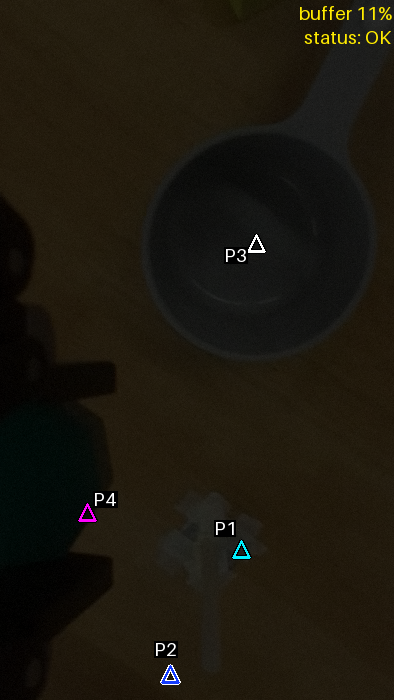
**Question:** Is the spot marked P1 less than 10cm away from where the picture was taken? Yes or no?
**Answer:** no

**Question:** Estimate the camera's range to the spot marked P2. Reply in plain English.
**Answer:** The depth of the spot marked P2 is 37.4cm.

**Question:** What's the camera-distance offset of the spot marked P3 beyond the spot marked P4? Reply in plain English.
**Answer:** The range offset of the spot marked P3 beyond the spot marked P4 is 16.1cm.

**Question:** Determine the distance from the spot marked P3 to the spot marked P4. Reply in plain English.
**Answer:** The straight-line distance between the spot marked P3 and the spot marked P4 is 18.9cm.

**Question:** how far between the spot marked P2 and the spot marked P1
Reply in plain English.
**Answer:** The spot marked P2 and the spot marked P1 are 7.9cm apart.

